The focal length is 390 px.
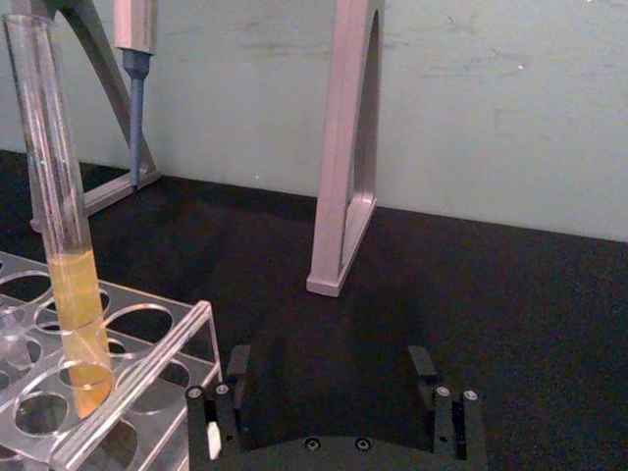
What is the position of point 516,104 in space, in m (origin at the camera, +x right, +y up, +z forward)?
(0.190, 0.122, 0.356)

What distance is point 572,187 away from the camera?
1.228ft

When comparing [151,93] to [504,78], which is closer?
[504,78]

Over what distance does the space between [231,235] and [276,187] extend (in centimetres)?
12.3

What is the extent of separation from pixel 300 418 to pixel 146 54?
26.6 centimetres

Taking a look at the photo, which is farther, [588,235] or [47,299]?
[588,235]

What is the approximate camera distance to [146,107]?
18.71 inches

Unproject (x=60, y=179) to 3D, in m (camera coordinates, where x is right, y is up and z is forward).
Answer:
(-0.104, 0.023, 0.158)

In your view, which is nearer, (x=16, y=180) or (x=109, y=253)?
(x=109, y=253)

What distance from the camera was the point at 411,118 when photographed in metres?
0.387

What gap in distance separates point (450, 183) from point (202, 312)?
0.323 meters

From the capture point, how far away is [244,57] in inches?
16.16

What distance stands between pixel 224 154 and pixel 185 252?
0.171m

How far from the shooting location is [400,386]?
22.7 cm

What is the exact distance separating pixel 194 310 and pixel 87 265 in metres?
0.056

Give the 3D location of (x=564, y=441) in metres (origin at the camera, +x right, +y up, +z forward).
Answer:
(0.131, -0.106, 0.198)

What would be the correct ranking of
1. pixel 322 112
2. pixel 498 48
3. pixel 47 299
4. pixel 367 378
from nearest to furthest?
pixel 47 299 → pixel 367 378 → pixel 498 48 → pixel 322 112

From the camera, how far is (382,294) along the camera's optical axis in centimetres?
30.1

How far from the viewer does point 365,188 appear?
40.2 cm

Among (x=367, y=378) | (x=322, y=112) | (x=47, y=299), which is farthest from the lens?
(x=322, y=112)

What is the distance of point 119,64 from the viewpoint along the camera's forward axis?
453mm

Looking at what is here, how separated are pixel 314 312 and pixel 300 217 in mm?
150

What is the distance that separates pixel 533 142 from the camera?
0.366 meters
